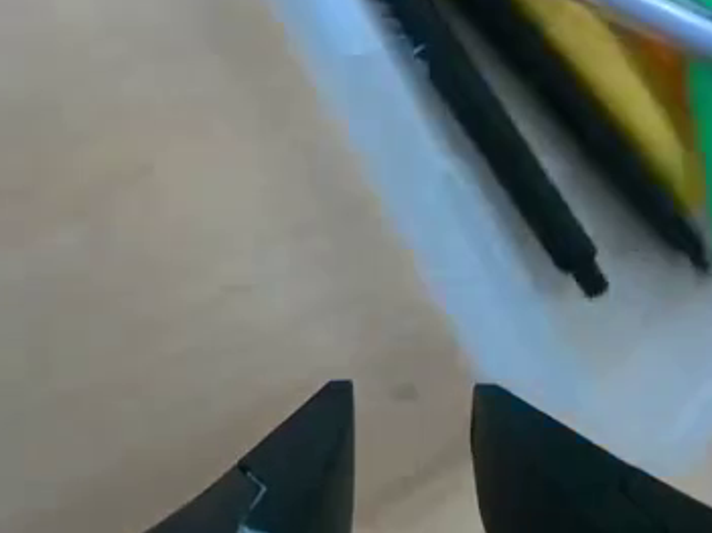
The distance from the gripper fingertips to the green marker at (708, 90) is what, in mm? About 125 mm
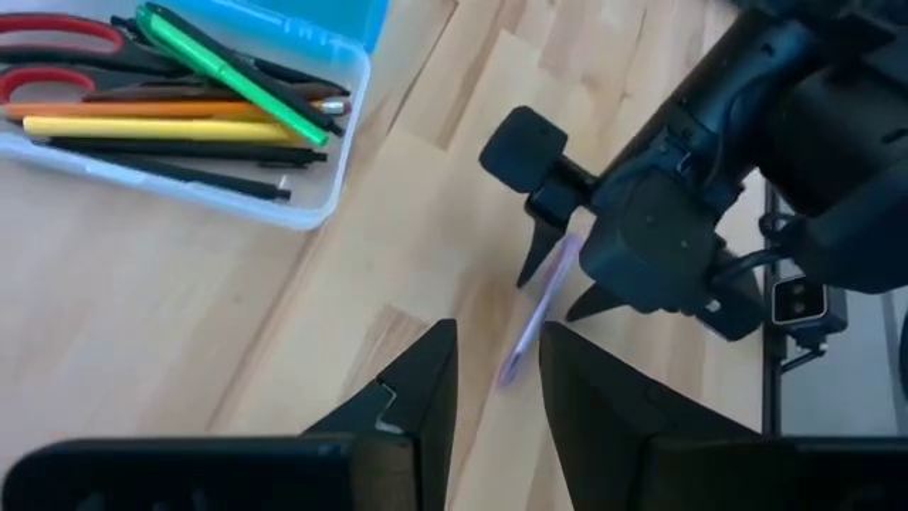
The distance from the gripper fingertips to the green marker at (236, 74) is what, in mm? About 267 mm
